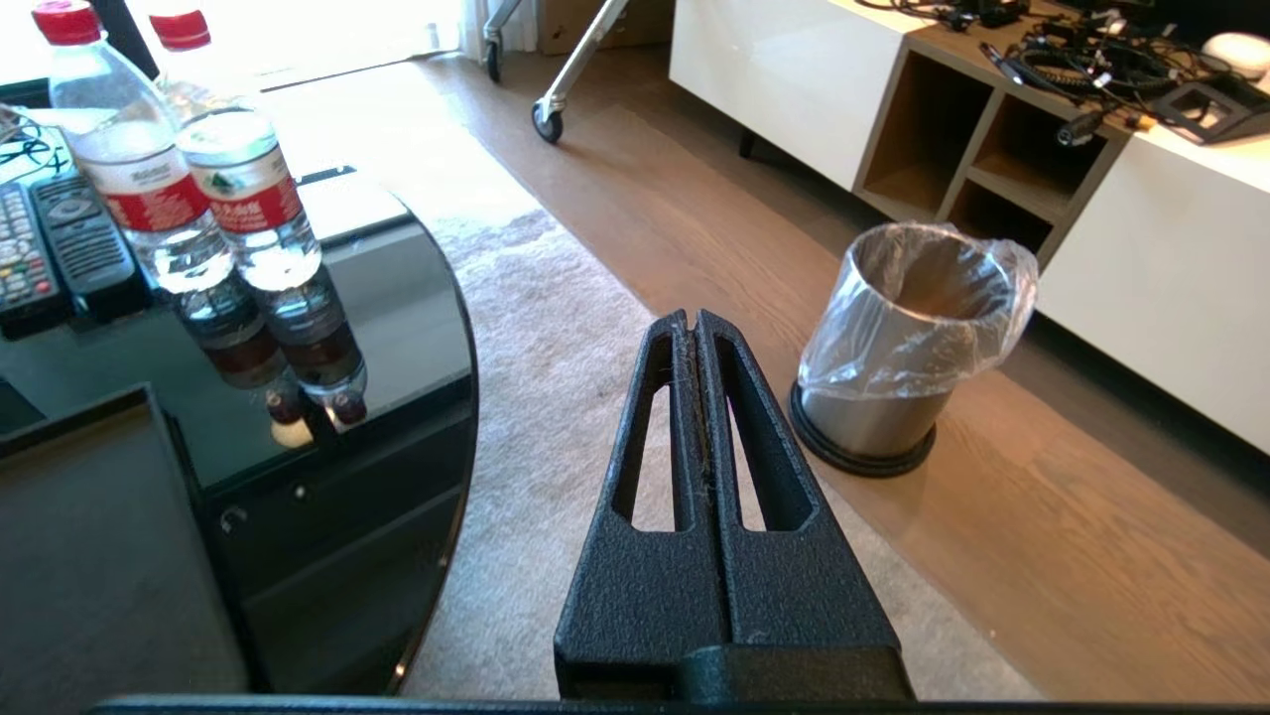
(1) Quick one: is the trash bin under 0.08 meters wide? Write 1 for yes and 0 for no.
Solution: 0
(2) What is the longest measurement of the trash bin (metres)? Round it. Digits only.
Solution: 0.36
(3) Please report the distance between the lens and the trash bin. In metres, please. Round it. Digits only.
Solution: 0.78
